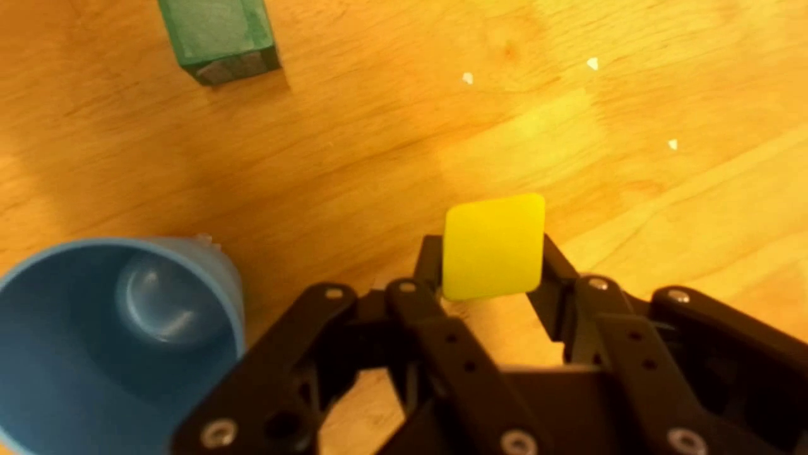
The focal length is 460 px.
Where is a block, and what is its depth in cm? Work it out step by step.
Location: (219, 32)
Endpoints: (172, 46), (269, 22)
Size in the image = sqrt((269 - 172)^2 + (46 - 22)^2) = 100 px
Physical size: about 3.8 cm
Depth = focal length * physical size / size in the image = 460 * 3.8 / 100 = 17.5 cm
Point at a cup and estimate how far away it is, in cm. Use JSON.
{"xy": [122, 307], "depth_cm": 21.6}
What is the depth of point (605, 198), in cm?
26.9
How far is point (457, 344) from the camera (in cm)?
9.4
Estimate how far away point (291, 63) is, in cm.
22.8
